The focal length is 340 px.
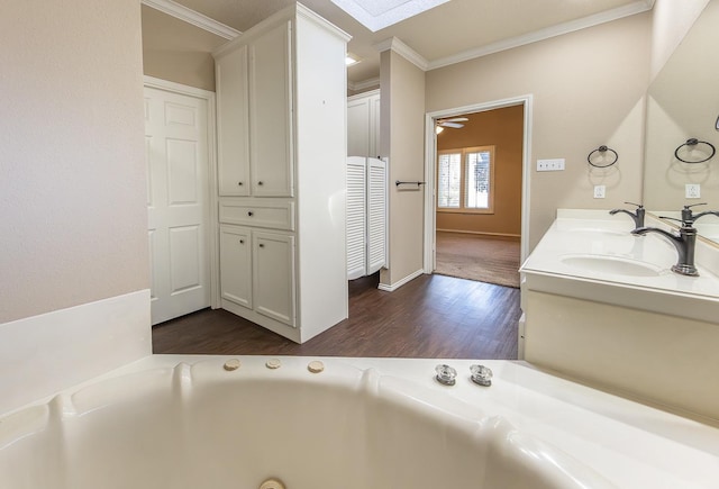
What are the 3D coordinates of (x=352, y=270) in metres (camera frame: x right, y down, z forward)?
(-0.07, 0.23, 3.09)

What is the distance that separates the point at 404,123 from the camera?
3.66m

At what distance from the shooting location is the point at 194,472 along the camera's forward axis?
3.52 feet

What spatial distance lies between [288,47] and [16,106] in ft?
5.57

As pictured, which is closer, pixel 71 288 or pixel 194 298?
pixel 71 288

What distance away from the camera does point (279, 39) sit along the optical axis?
2291 mm

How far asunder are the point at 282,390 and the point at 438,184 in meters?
7.97

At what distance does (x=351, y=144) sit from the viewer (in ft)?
13.1

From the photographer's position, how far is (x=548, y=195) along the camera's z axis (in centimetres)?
323

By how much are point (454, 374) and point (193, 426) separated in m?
0.83

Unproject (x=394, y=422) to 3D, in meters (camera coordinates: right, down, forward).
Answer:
(0.10, 0.51, 0.98)

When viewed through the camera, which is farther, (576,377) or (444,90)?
(444,90)

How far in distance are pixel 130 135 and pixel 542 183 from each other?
3288 mm

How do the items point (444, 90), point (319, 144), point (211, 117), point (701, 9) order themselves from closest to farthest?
1. point (701, 9)
2. point (319, 144)
3. point (211, 117)
4. point (444, 90)

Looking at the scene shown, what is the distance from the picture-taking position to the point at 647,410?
0.85 m

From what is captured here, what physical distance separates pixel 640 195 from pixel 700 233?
65.0 inches

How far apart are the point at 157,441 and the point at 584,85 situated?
378 cm

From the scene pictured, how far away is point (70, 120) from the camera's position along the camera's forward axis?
976 millimetres

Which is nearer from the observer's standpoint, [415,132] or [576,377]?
[576,377]

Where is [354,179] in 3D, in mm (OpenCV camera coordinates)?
(-45, -580, 3055)

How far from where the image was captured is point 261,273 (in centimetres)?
261

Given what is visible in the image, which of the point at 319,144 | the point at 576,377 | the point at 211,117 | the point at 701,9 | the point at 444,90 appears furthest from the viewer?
the point at 444,90

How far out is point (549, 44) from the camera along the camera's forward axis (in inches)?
123
